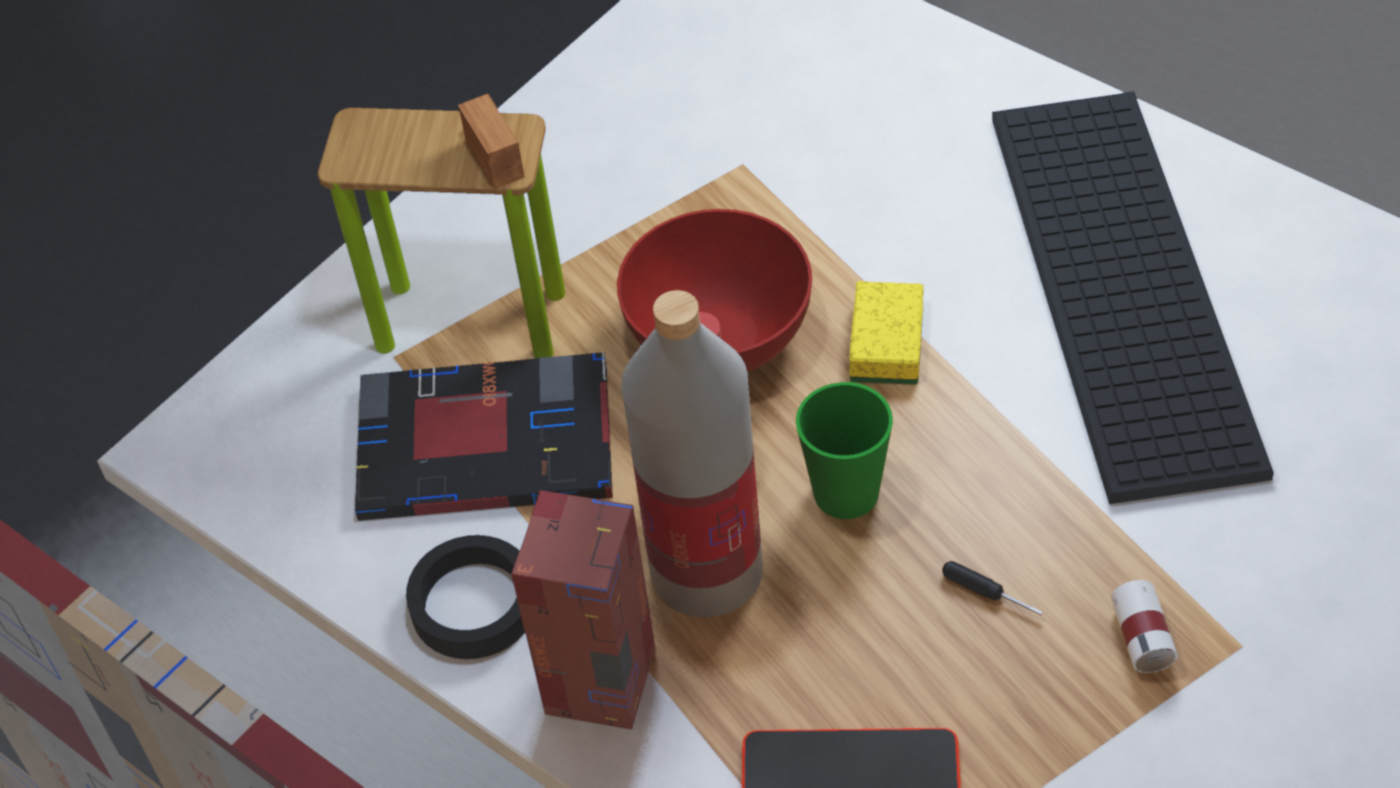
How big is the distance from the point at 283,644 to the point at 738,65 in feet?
2.89

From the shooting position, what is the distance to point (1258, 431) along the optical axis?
1.76 meters

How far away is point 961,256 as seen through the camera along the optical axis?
1916 mm

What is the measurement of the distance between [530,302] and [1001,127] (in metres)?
0.47

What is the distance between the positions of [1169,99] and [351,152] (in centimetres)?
150.4

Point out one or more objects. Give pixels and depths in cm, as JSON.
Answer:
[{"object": "cup", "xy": [845, 433], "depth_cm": 175.3}, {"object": "sponge", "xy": [886, 332], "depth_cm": 182.9}]

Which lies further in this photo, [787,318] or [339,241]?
[339,241]

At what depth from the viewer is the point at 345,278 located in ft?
6.39

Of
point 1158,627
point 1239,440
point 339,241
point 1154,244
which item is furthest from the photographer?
point 339,241

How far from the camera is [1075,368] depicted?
1.81 metres

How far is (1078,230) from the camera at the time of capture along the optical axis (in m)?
1.91

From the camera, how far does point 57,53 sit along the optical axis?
3152 mm

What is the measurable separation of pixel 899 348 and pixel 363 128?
46.5 cm

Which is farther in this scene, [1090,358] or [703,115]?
[703,115]

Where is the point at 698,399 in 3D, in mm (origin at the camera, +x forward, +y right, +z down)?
(1515, -1, 4)

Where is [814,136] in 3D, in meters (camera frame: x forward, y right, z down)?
(2.018, 0.103, -0.233)

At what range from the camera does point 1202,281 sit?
1862 millimetres

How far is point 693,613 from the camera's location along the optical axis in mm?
1702
